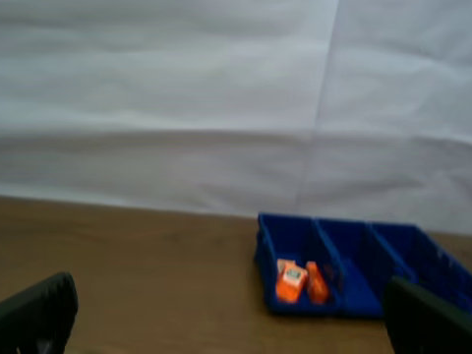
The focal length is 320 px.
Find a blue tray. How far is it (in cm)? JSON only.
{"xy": [362, 252], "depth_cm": 55.1}
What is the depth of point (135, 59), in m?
0.565
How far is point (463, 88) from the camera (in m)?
0.607
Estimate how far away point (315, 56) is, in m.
0.571
